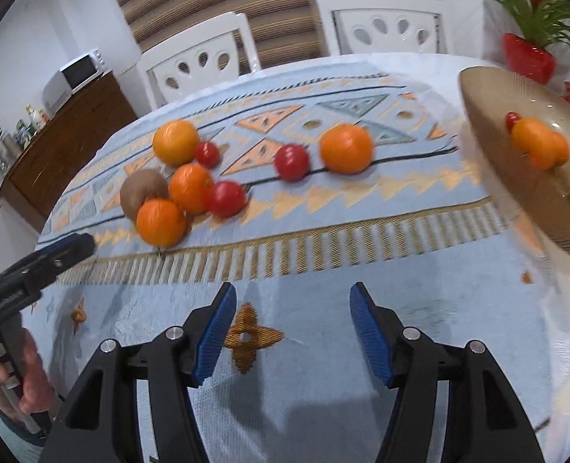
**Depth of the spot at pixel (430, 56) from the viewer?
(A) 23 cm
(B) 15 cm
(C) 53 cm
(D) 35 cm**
D

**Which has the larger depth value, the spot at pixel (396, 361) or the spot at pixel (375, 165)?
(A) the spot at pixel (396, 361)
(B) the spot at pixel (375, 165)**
B

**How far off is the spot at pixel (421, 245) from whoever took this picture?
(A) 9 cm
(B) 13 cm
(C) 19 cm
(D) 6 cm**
B

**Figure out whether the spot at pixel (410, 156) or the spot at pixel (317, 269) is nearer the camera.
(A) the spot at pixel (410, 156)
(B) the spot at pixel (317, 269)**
B

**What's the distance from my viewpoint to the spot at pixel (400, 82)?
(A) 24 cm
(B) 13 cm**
A

